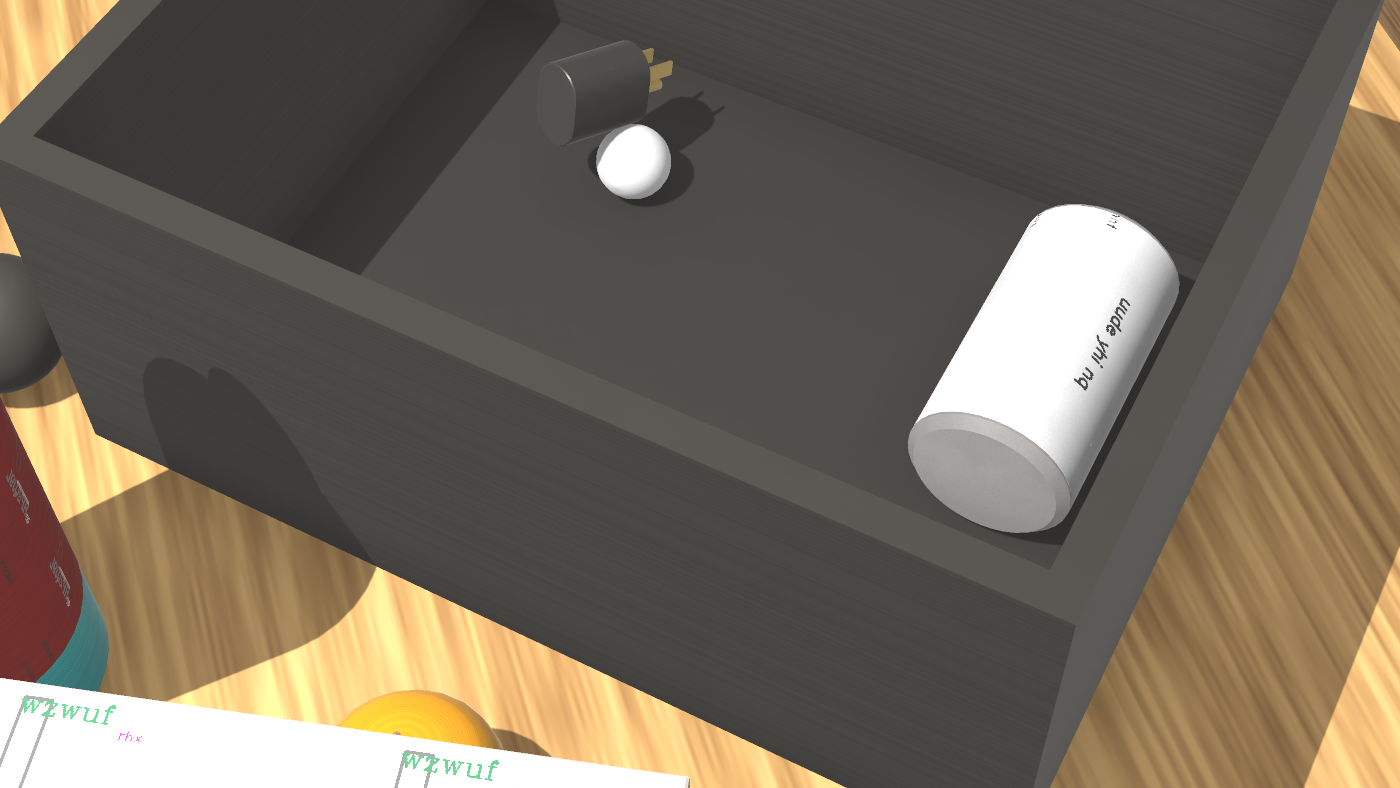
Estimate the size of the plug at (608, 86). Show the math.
Actual size ~ 6.3 cm
Endpoints: (537, 110), (672, 65)
Size in the image = sqrt((672 - 537)**2 + (110 - 65)**2) = 142 px
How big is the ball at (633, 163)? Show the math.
Actual size ~ 3.1 cm
Endpoints: (633, 124), (633, 198)
Size in the image = 198 - 124 = 74 px
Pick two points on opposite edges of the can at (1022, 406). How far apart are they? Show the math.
Actual size ~ 13.3 cm
Endpoints: (966, 518), (1121, 214)
Size in the image = sqrt((1121 - 966)**2 + (518 - 214)**2) = 341 px
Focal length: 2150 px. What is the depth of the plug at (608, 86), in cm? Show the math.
Distance from the camera = focal length * actual size / size in the image = 2150 * 6.3 / 142 = 95.4 cm
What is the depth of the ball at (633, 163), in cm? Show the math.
Distance from the camera = focal length * actual size / size in the image = 2150 * 3.1 / 74 = 90.1 cm
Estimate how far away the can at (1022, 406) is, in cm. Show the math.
Distance from the camera = focal length * actual size / size in the image = 2150 * 13.3 / 341 = 83.9 cm
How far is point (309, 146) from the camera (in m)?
0.907
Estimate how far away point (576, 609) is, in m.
0.771
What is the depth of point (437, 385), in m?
0.696
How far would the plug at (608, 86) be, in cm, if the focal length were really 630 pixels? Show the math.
Distance from the camera = focal length * actual size / size in the image = 630 * 6.3 / 142 = 28.0 cm
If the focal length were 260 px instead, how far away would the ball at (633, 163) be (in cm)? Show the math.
Distance from the camera = focal length * actual size / size in the image = 260 * 3.1 / 74 = 10.9 cm
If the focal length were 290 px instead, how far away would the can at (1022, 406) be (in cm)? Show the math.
Distance from the camera = focal length * actual size / size in the image = 290 * 13.3 / 341 = 11.3 cm
